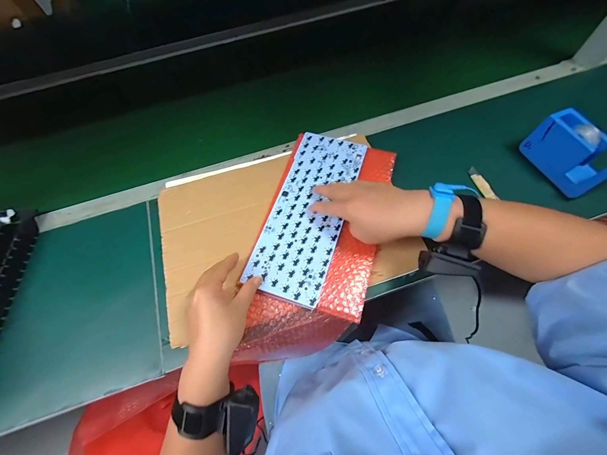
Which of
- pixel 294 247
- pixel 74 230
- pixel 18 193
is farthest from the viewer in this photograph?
pixel 18 193

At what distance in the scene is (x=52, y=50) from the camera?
104.0 centimetres

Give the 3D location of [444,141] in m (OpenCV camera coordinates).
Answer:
(0.280, -0.172, 0.533)

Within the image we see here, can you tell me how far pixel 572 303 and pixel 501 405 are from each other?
0.488ft

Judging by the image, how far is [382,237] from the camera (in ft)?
1.18

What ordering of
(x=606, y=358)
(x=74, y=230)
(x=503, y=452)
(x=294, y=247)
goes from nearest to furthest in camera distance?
(x=503, y=452), (x=606, y=358), (x=294, y=247), (x=74, y=230)

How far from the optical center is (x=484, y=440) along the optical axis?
18.7 centimetres

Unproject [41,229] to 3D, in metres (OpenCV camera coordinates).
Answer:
(-0.474, 0.004, 0.485)

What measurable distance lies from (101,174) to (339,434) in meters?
0.85

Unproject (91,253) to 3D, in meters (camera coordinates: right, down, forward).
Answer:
(-0.401, 0.050, 0.506)

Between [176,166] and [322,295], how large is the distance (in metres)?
0.73

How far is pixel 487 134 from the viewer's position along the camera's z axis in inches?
20.41

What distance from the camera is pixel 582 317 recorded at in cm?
25.3

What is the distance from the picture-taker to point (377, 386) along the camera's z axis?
0.25 m

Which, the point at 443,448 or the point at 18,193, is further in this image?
the point at 18,193

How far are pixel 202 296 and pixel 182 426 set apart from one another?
13.7 cm

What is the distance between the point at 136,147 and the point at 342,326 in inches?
31.00

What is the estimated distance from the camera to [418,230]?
33.5 centimetres

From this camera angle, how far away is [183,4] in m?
1.03

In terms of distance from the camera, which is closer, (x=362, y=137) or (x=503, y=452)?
(x=503, y=452)

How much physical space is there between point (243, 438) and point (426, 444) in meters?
0.20

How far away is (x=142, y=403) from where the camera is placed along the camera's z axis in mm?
871

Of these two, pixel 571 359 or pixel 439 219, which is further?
pixel 439 219
